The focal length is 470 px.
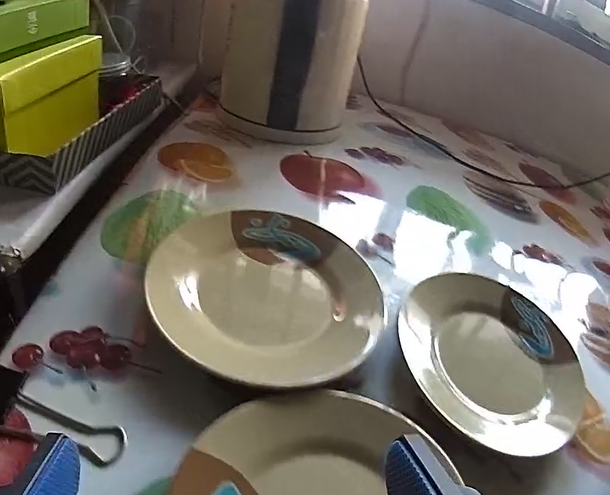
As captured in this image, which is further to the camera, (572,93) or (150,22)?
(572,93)

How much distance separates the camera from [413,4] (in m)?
0.606

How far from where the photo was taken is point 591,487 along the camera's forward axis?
232 millimetres

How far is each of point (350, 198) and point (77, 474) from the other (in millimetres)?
350

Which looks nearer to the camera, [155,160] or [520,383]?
[520,383]

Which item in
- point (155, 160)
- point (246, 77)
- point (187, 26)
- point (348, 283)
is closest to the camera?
point (348, 283)

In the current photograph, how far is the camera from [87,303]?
0.261 meters

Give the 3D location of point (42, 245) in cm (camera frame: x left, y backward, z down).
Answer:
(20.5, -32.8, -0.7)

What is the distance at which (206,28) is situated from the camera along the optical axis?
62.6 centimetres

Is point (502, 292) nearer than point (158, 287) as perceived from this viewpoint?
No

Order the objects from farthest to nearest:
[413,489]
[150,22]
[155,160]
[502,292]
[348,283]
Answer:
[150,22] → [155,160] → [502,292] → [348,283] → [413,489]

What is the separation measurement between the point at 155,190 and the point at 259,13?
205 mm

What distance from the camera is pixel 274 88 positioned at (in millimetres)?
447

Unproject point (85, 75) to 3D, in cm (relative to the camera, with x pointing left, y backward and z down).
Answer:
(20.5, -39.9, -17.6)

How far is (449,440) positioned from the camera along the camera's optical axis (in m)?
0.242

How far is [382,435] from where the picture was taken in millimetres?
223

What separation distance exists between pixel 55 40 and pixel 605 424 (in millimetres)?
564

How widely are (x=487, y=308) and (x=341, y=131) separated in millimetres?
291

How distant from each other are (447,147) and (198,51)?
1.247 feet

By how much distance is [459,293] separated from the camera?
1.058 ft

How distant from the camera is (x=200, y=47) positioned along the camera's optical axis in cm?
64.3

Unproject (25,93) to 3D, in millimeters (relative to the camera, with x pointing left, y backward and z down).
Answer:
(221, -321, -137)

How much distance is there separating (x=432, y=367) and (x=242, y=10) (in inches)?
14.55
